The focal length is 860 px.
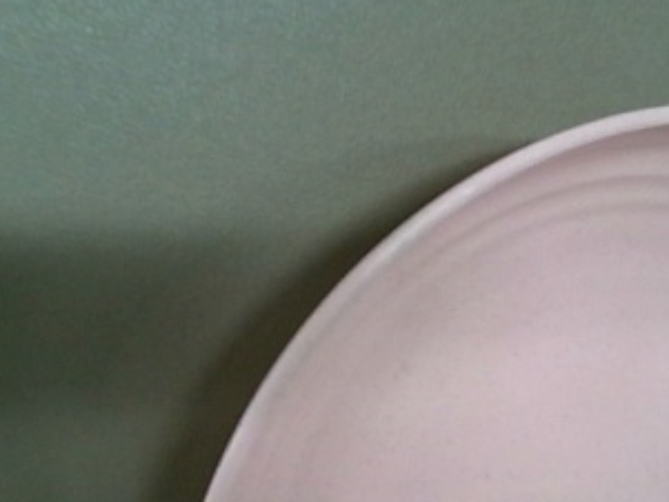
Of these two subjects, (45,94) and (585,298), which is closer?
(45,94)

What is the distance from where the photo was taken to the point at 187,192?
0.489 feet

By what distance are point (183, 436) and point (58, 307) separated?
32 mm

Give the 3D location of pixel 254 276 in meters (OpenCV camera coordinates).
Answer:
(-0.014, 0.005, 0.155)

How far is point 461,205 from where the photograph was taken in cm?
14.5

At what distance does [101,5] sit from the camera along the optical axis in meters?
0.141

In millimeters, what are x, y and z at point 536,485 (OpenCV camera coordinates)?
(42, 49, 175)

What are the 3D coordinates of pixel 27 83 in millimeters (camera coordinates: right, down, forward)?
(-48, -26, 139)

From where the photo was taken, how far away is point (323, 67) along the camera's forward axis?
0.153 m

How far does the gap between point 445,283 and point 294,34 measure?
0.169ft

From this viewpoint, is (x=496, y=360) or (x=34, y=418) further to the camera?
(x=496, y=360)

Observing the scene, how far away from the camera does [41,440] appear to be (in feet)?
0.482

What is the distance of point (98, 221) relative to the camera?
5.71 inches

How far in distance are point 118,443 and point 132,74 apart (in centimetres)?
6.3

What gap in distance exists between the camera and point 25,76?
13.9cm

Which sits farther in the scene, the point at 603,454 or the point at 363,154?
the point at 603,454

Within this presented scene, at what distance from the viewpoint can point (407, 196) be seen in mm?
162

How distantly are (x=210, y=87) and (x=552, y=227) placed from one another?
6.9 cm

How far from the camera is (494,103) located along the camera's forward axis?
0.165 meters

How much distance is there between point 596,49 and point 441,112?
0.117 feet

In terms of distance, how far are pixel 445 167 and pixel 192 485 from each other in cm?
7.6
